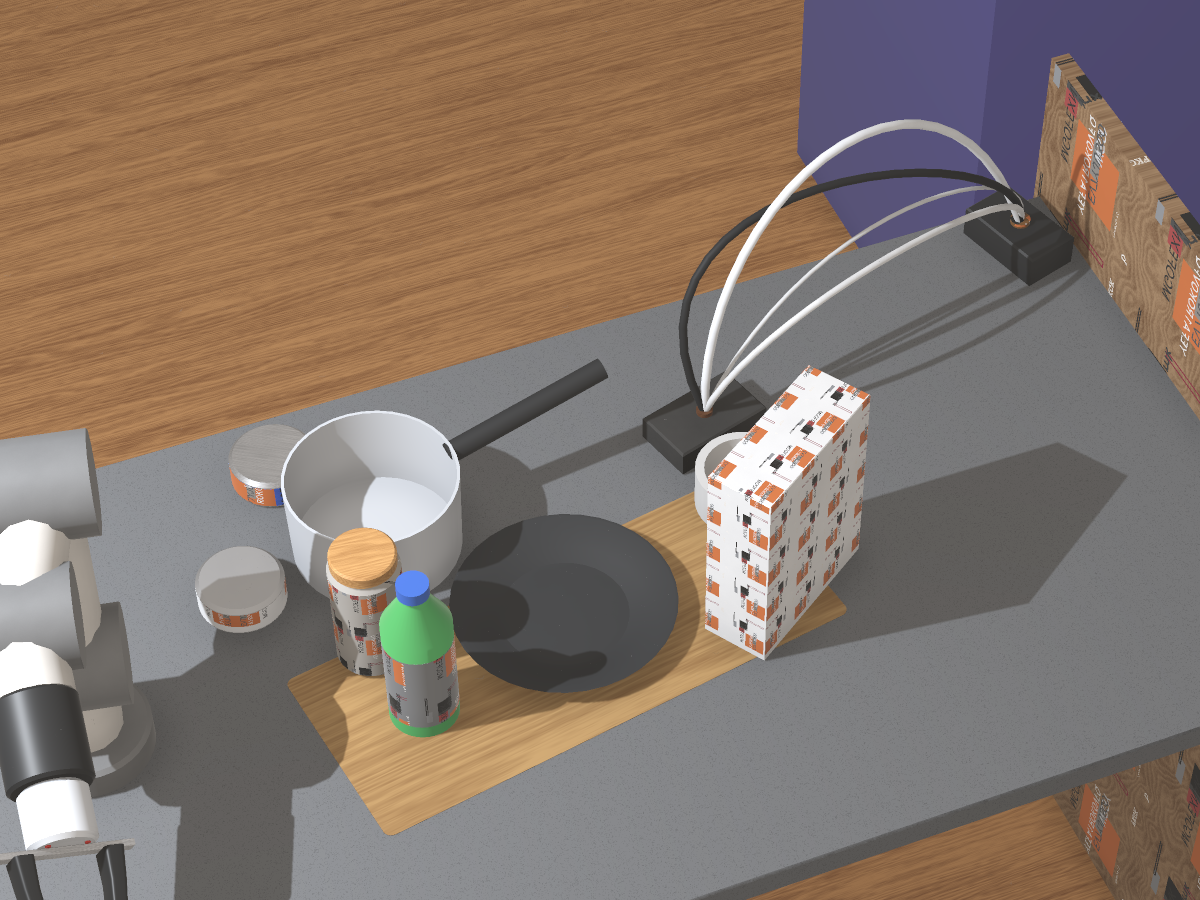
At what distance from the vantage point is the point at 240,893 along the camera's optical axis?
2.574 m

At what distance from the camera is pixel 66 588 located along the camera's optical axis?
2435mm

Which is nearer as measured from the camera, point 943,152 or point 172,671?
point 172,671

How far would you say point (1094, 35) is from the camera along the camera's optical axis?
3.674 m

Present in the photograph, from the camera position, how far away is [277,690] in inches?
107.19

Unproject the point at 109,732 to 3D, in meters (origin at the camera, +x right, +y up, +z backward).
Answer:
(-0.441, -0.254, -2.632)

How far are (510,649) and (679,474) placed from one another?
0.275 metres

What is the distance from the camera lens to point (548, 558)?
2.815 m

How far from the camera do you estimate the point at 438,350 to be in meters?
4.166

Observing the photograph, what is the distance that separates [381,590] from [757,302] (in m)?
0.615

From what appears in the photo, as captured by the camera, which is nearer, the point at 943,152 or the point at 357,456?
the point at 357,456

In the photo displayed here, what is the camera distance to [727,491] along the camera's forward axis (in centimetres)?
259.7

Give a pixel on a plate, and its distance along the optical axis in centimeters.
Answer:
[563,603], 278.1 centimeters

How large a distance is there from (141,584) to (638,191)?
1.725m

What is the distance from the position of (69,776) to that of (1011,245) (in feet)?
3.880

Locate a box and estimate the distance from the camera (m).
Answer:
[785,511], 2.608 m

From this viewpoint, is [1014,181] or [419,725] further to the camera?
[1014,181]

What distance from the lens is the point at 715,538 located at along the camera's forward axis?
8.711 feet

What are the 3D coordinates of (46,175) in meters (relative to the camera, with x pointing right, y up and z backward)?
(-0.836, 0.414, -4.423)
